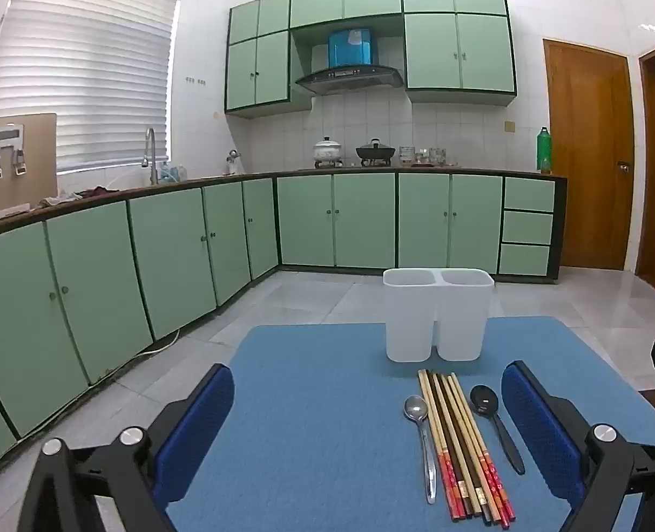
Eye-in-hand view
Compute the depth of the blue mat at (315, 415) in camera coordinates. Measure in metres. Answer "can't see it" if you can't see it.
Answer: It's about 0.4 m away.
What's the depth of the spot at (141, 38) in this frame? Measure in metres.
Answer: Depth: 1.5 m.
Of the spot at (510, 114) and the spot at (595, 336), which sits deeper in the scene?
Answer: The spot at (510, 114).
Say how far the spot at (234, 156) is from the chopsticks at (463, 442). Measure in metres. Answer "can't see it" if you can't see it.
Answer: I'd say 2.7 m.
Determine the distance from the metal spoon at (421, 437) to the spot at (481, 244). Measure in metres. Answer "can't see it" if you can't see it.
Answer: The distance is about 2.0 m.
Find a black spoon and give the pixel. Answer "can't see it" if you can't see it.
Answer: (495, 423)
